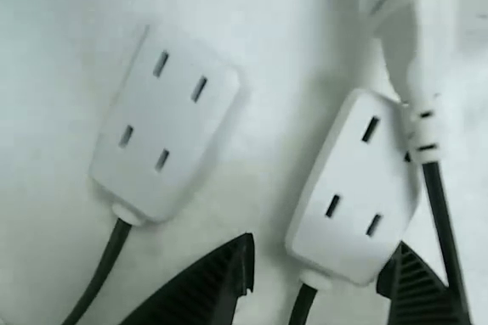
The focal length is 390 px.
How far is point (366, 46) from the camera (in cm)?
11.9
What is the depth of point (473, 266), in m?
0.12
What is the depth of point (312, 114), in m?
0.12
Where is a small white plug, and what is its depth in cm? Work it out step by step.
Position in the image: (360, 198)
Opposite edges: (324, 272), (400, 112)
Span in the image = √((400 − 324)² + (272 − 112)²) = 177 px
Real span ≈ 4.9 cm
Distance = focal length × real span ÷ span in the image = 390 × 4.9 ÷ 177 = 10.8 cm
